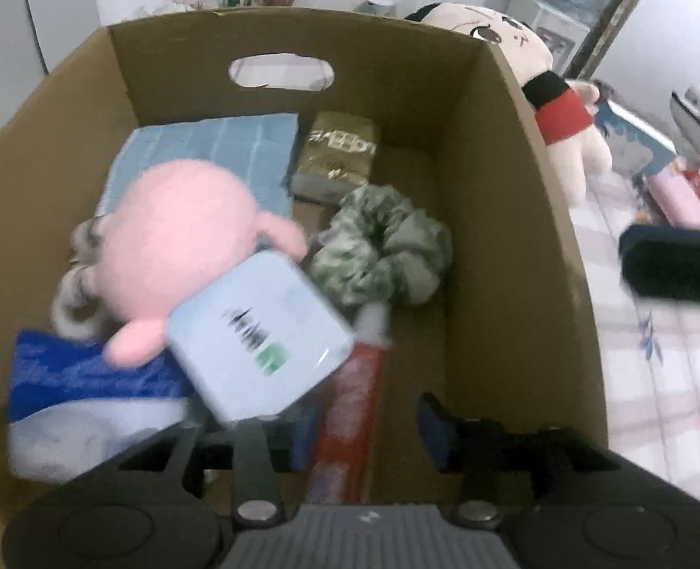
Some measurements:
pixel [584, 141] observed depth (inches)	10.1
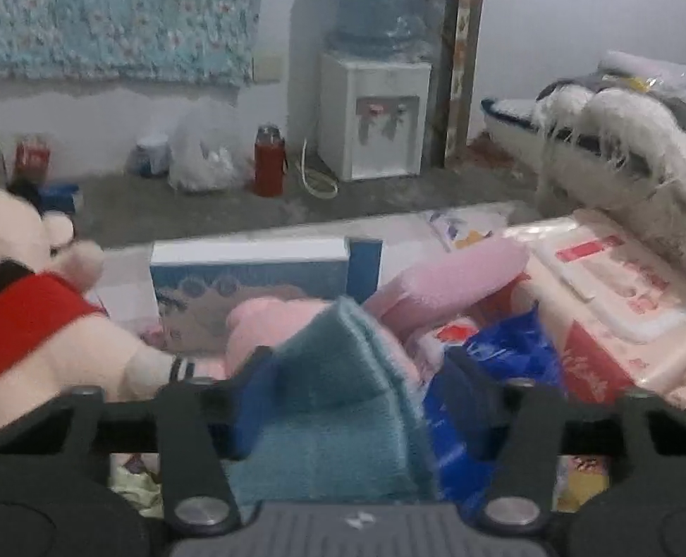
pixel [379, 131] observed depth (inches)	60.1
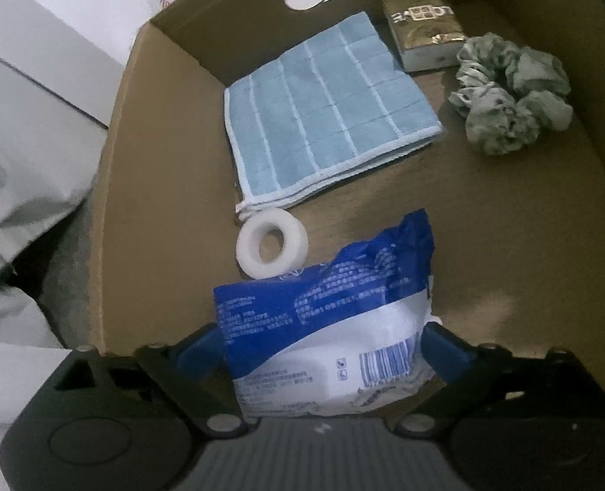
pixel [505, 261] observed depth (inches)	6.0
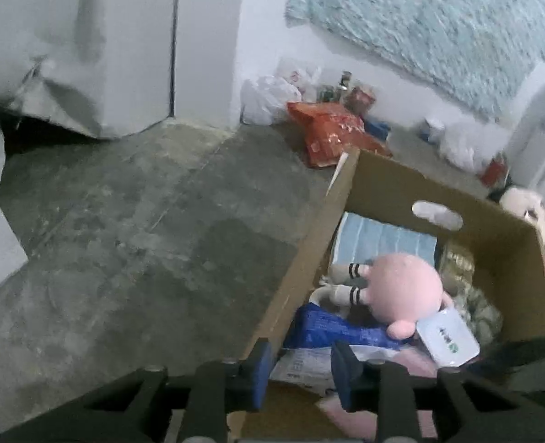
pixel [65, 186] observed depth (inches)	45.6
